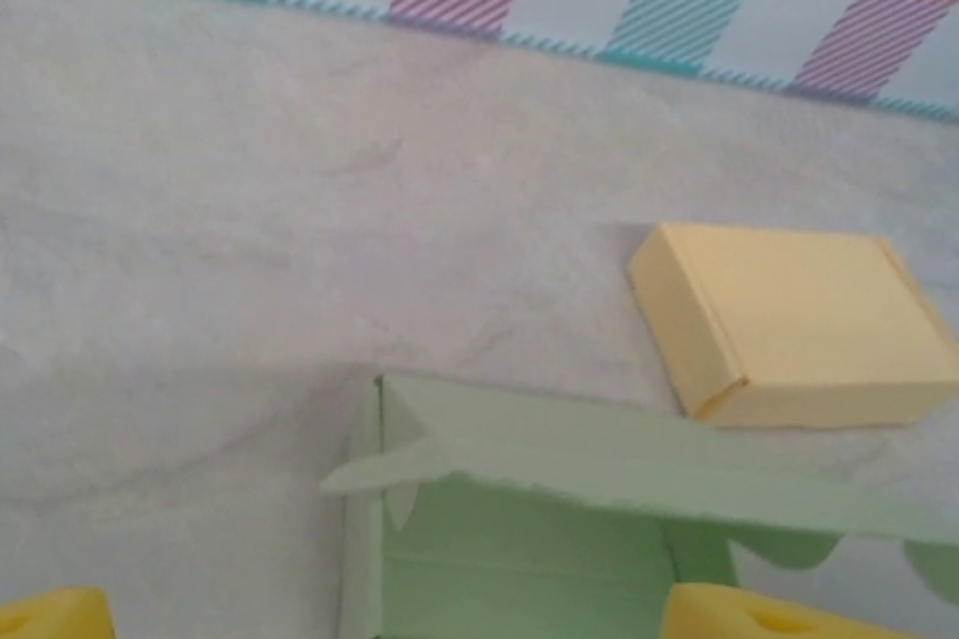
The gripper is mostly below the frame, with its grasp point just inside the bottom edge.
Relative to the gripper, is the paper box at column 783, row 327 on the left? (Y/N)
N
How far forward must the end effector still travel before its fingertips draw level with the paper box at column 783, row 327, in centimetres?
27.3
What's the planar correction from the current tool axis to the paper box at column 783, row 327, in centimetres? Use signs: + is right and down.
(20.0, 8.8)
